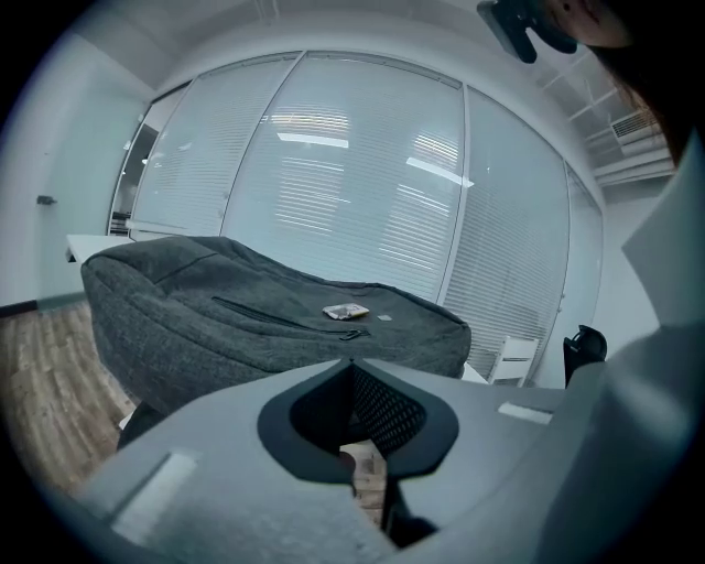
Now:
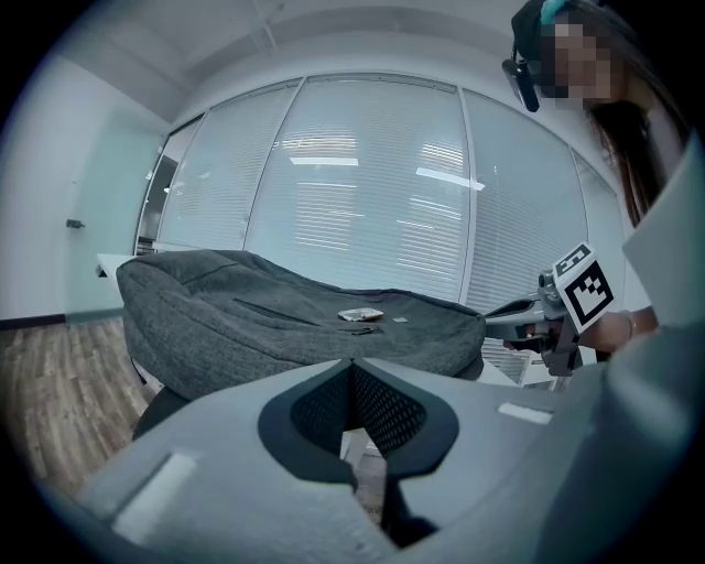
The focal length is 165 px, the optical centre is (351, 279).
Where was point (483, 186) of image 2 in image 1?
[472, 184]
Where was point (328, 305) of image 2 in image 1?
[312, 300]
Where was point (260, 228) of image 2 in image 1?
[240, 205]
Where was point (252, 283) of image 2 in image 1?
[232, 277]
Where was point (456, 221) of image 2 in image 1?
[443, 217]
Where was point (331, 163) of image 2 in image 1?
[321, 143]
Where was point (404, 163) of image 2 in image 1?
[397, 152]
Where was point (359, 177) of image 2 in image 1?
[349, 161]
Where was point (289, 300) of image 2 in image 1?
[272, 295]
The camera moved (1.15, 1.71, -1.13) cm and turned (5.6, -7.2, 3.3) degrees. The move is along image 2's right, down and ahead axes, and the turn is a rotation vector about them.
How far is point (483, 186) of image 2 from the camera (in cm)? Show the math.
Same point in image 1: (472, 184)
Lens distortion: too large to triangulate
Depth by eye ≈ 64.3 cm
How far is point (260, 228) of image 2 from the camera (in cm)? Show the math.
Same point in image 1: (240, 205)
Lens distortion: too large to triangulate
Depth by eye ≈ 79.1 cm
